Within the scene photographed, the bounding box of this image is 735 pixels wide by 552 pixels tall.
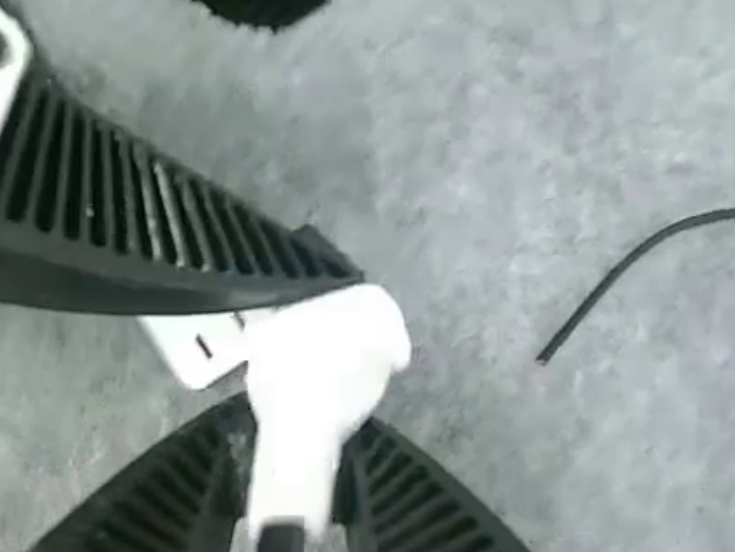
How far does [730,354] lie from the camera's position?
0.28 metres

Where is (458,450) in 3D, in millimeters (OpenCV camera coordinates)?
(28, 54, 245)

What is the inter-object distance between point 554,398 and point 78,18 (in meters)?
0.18

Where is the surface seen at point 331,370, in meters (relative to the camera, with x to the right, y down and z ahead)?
(-0.005, 0.014, 0.117)

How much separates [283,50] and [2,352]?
116 mm

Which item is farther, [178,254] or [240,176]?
[240,176]

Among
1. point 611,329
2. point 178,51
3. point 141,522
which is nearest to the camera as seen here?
point 141,522

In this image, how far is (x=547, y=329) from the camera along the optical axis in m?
0.26

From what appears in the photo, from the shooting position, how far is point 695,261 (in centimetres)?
27.8

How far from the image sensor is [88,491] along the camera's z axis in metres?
0.21

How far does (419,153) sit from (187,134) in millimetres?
71

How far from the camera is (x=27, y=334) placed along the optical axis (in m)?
0.21

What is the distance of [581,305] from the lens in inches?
10.32

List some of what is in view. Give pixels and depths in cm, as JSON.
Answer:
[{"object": "small white outlet socket", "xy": [190, 348], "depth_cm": 20.5}, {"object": "white two-prong plug", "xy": [312, 380], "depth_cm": 11.5}]

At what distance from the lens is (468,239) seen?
0.25 metres

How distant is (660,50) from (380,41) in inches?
4.05

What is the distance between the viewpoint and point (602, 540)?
0.26 metres

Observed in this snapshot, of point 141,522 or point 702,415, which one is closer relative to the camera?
point 141,522
